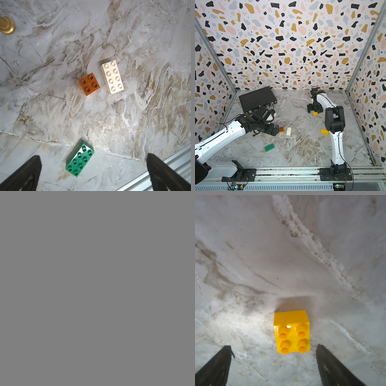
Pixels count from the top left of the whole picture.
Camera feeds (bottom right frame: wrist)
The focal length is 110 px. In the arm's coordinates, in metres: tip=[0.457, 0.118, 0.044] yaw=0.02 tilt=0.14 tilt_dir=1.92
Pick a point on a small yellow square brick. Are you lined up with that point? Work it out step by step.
Small yellow square brick: at (291, 332)
Spot straight below the gripper: (275, 344)
Error right in the picture ≈ 0.014 m
Error up in the picture ≈ 0.015 m
Picture right, in the arm's axes = (cos(yaw), sin(yaw)) = (cos(0.02), sin(0.02)) = (1.000, 0.020)
Picture up, in the arm's axes = (-sin(yaw), cos(yaw)) = (-0.020, 1.000)
Move = error right * picture right + error up * picture up = 0.014 * (1.000, 0.020) + 0.015 * (-0.020, 1.000) = (0.014, 0.015) m
Goal = tip + move = (0.457, 0.118) + (0.014, 0.015) = (0.471, 0.133) m
Distance to move = sqrt(0.014^2 + 0.015^2) = 0.021 m
Lined up (within 0.02 m)? 0.021 >= 0.02, so no
